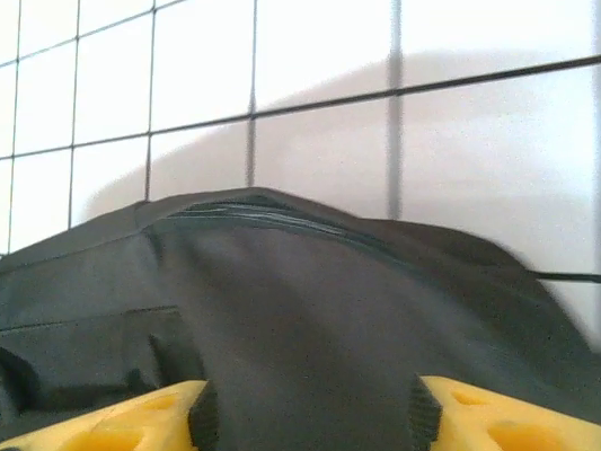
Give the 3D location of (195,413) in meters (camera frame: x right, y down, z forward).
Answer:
(-0.020, 0.035, 0.082)

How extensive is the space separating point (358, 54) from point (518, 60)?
0.088 m

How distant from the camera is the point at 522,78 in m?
0.219

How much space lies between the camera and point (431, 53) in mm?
243

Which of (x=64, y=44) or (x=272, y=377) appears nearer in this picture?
(x=272, y=377)

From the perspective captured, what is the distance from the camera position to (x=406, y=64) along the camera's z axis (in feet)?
0.821

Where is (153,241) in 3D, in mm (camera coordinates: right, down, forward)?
(-73, 8, 223)

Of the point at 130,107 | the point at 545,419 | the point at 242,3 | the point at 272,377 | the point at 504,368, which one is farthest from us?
the point at 130,107

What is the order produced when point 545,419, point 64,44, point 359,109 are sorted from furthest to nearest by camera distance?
1. point 64,44
2. point 359,109
3. point 545,419

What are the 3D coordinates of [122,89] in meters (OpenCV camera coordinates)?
(-0.148, -0.113, 0.372)

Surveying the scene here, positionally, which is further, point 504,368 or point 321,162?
point 321,162

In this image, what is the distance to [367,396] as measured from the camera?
0.589ft

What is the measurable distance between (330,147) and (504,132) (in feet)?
0.317

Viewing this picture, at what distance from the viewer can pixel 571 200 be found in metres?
0.205

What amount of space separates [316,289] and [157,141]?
0.216 metres

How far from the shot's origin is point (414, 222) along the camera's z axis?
23.0 cm

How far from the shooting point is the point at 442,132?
0.237m

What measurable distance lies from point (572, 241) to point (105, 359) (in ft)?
0.793

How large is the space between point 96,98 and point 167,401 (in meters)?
0.374

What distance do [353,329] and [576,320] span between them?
0.105 meters

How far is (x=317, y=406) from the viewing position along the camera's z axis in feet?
0.609

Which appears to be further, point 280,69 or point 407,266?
point 280,69

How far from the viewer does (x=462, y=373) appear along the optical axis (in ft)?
0.551
